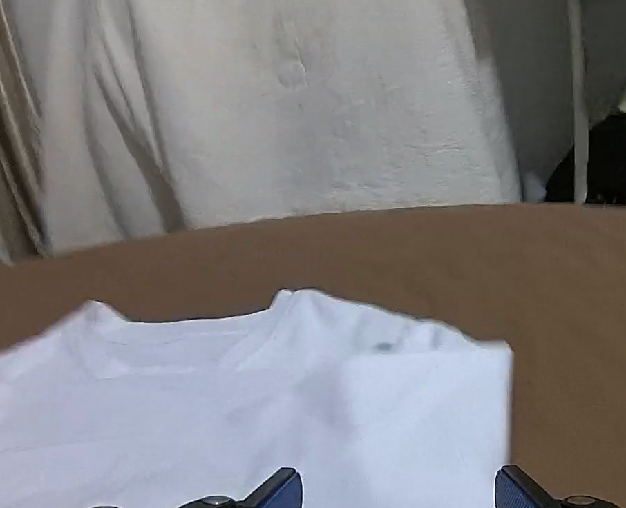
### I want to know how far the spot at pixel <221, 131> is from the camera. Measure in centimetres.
68.6 cm

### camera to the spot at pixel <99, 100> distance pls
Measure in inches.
29.6 in

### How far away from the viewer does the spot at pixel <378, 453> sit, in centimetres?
22.8 cm

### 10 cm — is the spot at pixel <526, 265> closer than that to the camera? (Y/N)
N

